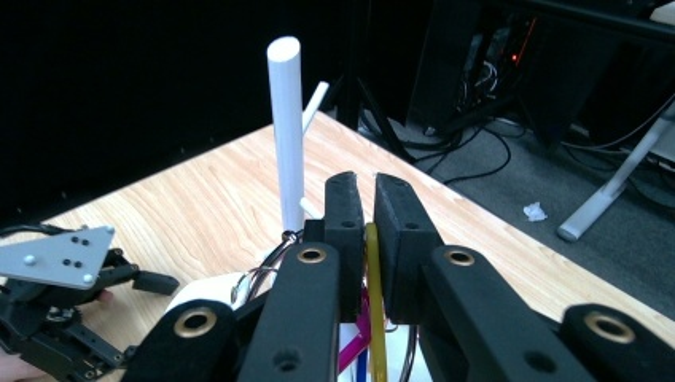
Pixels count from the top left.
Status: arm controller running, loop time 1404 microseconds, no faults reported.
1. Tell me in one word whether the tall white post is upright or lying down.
Upright
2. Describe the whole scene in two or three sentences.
A black gripper reaches over a light wood-grain table, with a thin yellowish strip between its fingers and a white post standing beyond them. Another black mechanism with a grey plate is at the left. Behind the table are a dark backdrop, black equipment with cables, and a grey carpet with a small white scrap on it.
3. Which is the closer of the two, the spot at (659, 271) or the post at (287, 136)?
The post at (287, 136) is closer to the camera.
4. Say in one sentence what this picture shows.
A black two-fingered gripper holds a thin yellowish strip over a light wood table, with a white post standing in front of it.
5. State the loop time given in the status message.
1404 microseconds
